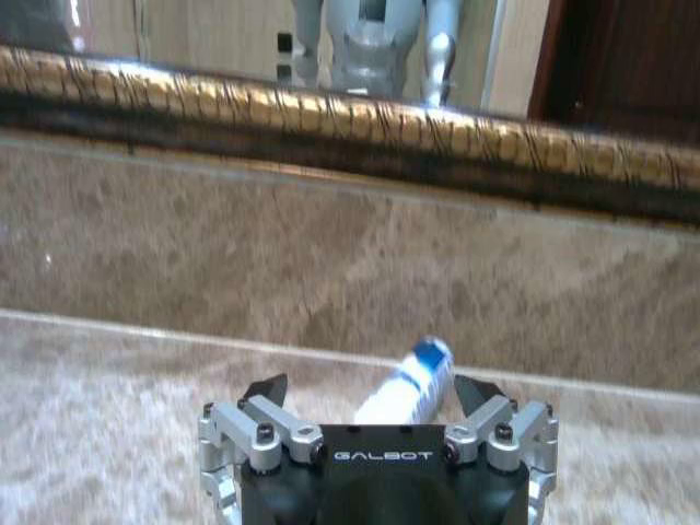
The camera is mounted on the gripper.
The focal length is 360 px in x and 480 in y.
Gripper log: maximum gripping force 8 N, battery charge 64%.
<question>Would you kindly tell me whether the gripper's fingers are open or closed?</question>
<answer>The gripper's fingers are spread open.</answer>
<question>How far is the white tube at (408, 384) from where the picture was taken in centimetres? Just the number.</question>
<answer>26.1</answer>
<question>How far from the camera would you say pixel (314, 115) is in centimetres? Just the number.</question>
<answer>27.7</answer>
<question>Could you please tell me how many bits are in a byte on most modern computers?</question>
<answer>Eight bits.</answer>
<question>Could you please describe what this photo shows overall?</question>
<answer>A black and silver robotic gripper is reaching over a mottled brown stone surface towards a white and blue cylindrical item. Behind it is a stone wall with the gold and dark frame of what looks like a mirror. Part of a grey and silver robot can be seen above the frame.</answer>
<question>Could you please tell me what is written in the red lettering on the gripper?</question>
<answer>The lettering is white, and it reads GALBOT.</answer>
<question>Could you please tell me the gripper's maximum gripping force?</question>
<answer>8 N</answer>
